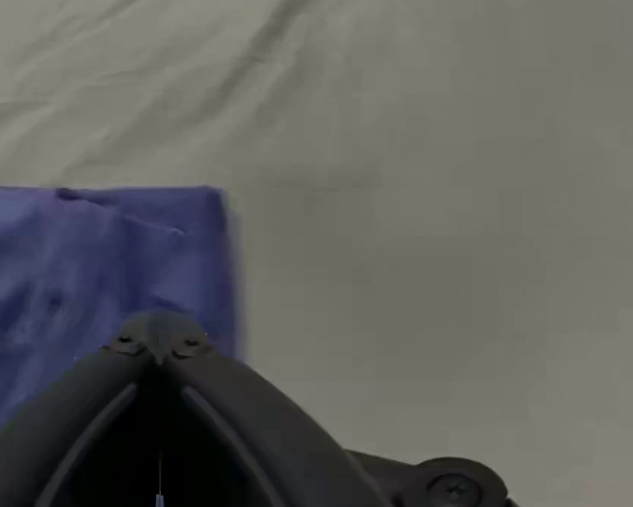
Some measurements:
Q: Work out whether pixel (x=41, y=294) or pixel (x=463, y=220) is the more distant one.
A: pixel (x=463, y=220)
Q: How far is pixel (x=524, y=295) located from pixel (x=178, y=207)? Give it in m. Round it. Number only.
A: 0.21
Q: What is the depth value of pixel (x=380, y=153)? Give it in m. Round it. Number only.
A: 0.28
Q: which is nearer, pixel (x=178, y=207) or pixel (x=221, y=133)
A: pixel (x=178, y=207)
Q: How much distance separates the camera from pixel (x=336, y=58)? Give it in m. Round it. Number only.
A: 0.32
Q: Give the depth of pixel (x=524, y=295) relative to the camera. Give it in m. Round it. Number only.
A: 0.24
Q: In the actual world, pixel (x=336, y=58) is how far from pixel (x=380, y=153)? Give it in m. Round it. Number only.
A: 0.10
